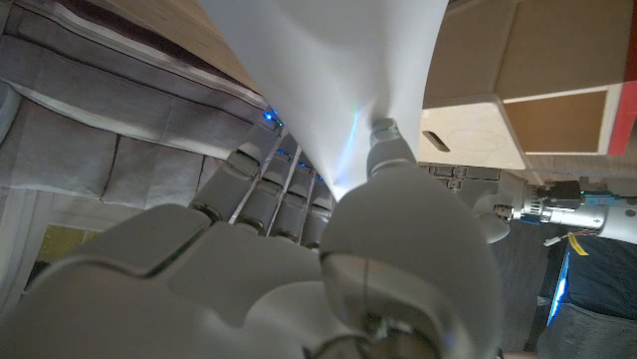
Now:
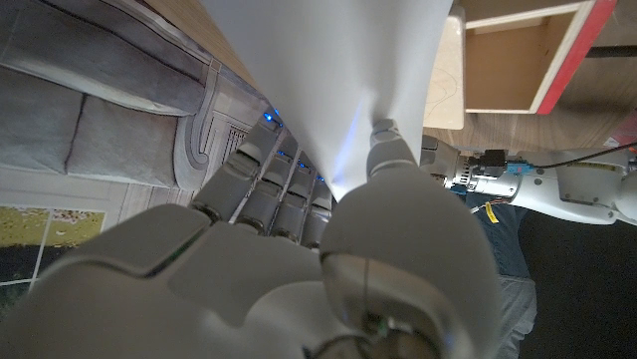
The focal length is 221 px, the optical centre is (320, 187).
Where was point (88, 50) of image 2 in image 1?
[207, 124]
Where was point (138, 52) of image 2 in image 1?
[236, 119]
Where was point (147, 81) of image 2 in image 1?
[242, 139]
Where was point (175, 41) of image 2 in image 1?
[260, 105]
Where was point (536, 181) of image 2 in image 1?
[629, 213]
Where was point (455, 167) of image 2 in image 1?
[522, 197]
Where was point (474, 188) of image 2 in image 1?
[549, 219]
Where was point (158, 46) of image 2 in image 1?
[249, 112]
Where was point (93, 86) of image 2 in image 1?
[209, 149]
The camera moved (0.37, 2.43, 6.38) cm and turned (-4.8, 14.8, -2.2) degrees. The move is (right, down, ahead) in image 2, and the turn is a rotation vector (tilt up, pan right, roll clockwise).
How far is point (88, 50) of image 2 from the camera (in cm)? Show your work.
Same point in image 1: (207, 124)
Lens distortion: small, but non-square pixels can throw off triangulation
Depth ≈ 41.8 cm
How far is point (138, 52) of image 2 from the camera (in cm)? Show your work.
Same point in image 1: (236, 119)
Lens distortion: small, but non-square pixels can throw off triangulation
Depth ≈ 47.4 cm
